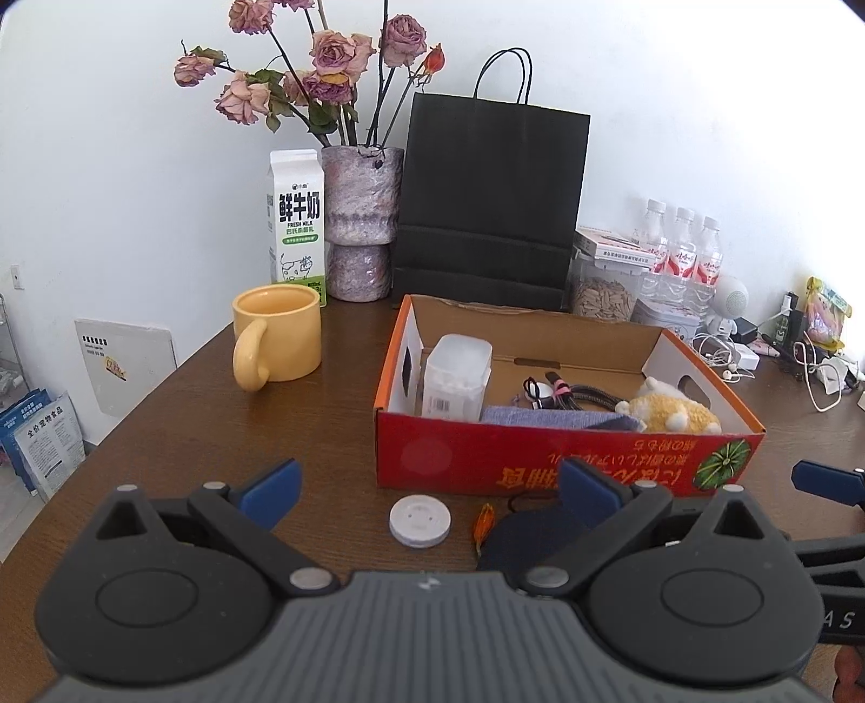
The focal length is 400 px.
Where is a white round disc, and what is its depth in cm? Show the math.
Position in the image: (419, 522)
Edges: (388, 521), (451, 521)
Apparent span = 451 - 388 = 63 px
Real span ~ 4.1 cm
Depth = focal length * real span / apparent span = 400 * 4.1 / 63 = 26.0 cm
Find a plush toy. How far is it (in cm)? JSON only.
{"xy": [670, 411], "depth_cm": 28.2}
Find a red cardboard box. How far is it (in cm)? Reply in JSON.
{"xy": [540, 459], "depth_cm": 26.3}
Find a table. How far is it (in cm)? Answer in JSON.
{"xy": [178, 427], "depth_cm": 31.7}
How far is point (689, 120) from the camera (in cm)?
50.8
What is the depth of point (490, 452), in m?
0.260
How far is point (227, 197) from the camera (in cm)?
66.1
